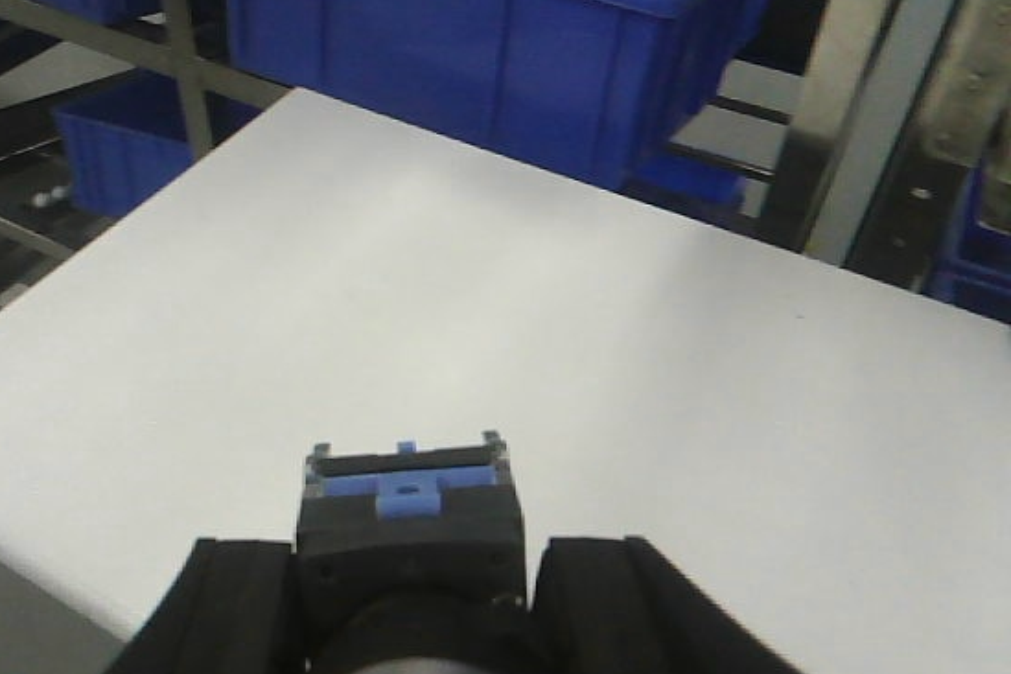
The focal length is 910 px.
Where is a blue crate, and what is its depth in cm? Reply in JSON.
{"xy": [562, 61], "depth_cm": 79.3}
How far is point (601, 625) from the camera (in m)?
0.10
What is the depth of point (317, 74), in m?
0.92
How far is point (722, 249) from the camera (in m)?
0.70
